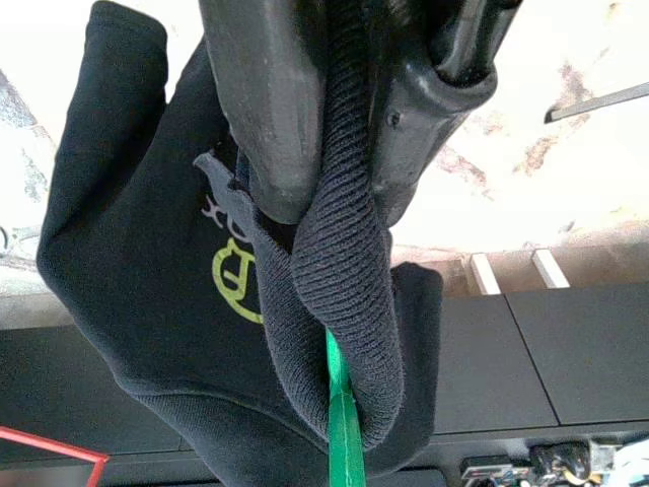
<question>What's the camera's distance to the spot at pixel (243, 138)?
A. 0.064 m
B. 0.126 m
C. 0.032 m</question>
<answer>A. 0.064 m</answer>
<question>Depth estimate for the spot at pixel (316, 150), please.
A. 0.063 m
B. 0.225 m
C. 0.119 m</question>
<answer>A. 0.063 m</answer>
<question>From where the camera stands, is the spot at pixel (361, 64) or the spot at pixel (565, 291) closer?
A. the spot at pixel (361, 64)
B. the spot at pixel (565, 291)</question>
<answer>A. the spot at pixel (361, 64)</answer>
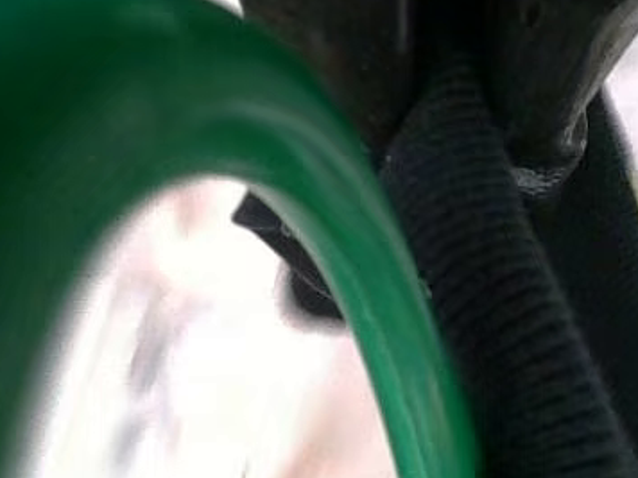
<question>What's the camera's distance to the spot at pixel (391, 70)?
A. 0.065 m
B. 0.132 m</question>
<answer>A. 0.065 m</answer>
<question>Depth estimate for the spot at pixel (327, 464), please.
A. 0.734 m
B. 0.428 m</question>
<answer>A. 0.734 m</answer>
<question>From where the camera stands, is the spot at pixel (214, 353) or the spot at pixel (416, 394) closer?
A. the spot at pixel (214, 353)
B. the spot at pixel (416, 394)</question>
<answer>B. the spot at pixel (416, 394)</answer>
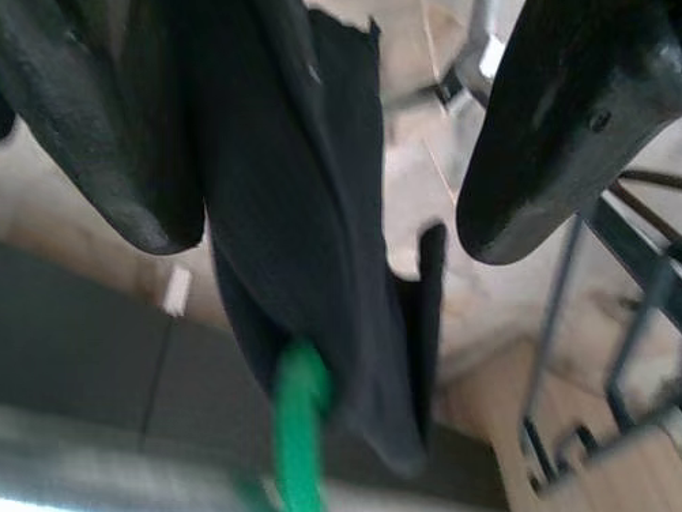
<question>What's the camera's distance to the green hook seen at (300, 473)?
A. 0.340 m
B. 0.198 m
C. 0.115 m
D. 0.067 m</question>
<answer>D. 0.067 m</answer>
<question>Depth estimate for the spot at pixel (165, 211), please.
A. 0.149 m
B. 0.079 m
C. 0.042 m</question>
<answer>B. 0.079 m</answer>
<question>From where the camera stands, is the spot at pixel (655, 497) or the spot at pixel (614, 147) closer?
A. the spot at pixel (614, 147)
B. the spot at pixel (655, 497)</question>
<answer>A. the spot at pixel (614, 147)</answer>
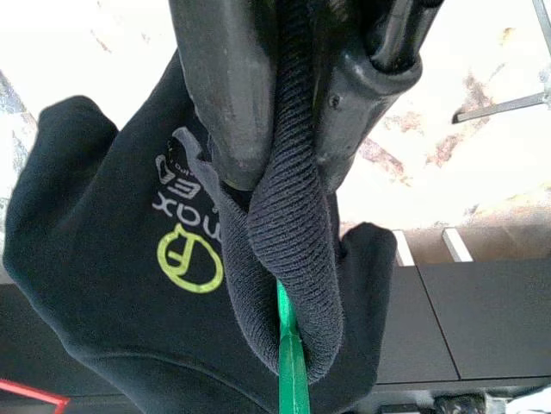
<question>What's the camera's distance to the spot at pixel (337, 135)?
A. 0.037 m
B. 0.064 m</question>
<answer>B. 0.064 m</answer>
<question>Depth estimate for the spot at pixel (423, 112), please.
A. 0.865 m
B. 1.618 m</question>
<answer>A. 0.865 m</answer>
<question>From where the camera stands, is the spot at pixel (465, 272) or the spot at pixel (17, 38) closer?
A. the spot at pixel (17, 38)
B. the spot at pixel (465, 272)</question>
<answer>A. the spot at pixel (17, 38)</answer>
